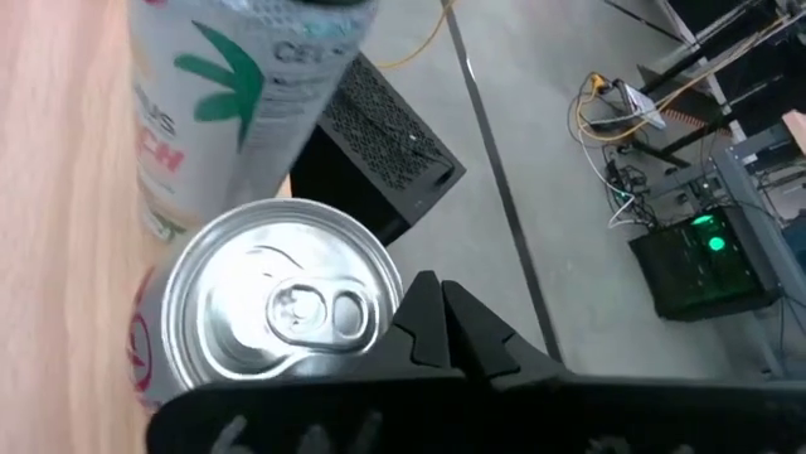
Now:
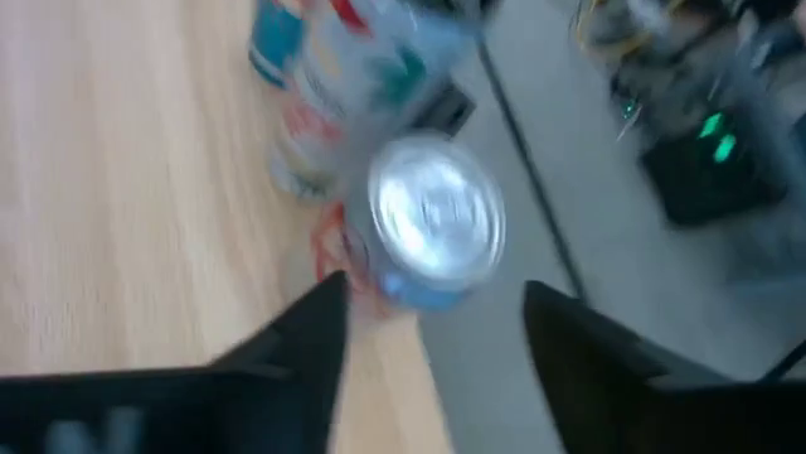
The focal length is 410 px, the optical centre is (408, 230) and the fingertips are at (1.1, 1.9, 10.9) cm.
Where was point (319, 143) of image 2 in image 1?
[160, 169]
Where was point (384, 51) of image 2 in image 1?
[193, 41]
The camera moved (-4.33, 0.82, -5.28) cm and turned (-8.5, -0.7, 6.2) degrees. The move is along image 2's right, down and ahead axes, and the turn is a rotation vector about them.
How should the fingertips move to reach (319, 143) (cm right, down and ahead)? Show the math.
Same point in image 1: (160, 169)
Lens distortion: small
Corrected for the turn = (160, 169) rotated by (8.5, 0.7, -6.2) degrees = (151, 134)
Parallax in x = 151 − 319 = -168 px
Pixels from centre = 151 − 408 = -257 px
Depth = (focal length × move right − pixels from centre × move ahead) / parallax = (410 × (-4.33) − (-257) × (-5.28)) / (-168) = (-1775.3 − 1356.96) / (-168) = -3132.26 / (-168) = 18.6 cm
Right of the camera = (x − centre x) × depth / focal length = (319 − 408) × 18.6 / 410 = -4.0 cm
Down from the camera = (y − centre y) × depth / focal length = (143 − 230) × 18.6 / 410 = -3.9 cm
Offset = (right, down, depth) − fingertips = (-4.0, -3.9, 18.6) − (1.1, 1.9, 10.9) = (-5.1, -5.8, 7.7) cm
Between the fingers? no
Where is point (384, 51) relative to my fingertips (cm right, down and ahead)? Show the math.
Same point in image 1: (193, 41)
Lens distortion: small
Corrected for the turn = (193, 41) rotated by (8.5, 0.7, -6.2) degrees = (158, -10)
Parallax in x = 158 − 384 = -226 px
Pixels from centre = 158 − 408 = -250 px
Depth = (focal length × move right − pixels from centre × move ahead) / parallax = (410 × (-4.33) − (-250) × (-5.28)) / (-226) = (-1775.3 − 1320) / (-226) = -3095.3 / (-226) = 13.7 cm
Right of the camera = (x − centre x) × depth / focal length = (384 − 408) × 13.7 / 410 = -0.8 cm
Down from the camera = (y − centre y) × depth / focal length = (51 − 230) × 13.7 / 410 = -6.0 cm
Offset = (right, down, depth) − fingertips = (-0.8, -6.0, 13.7) − (1.1, 1.9, 10.9) = (-1.9, -7.9, 2.8) cm
Between the fingers? no
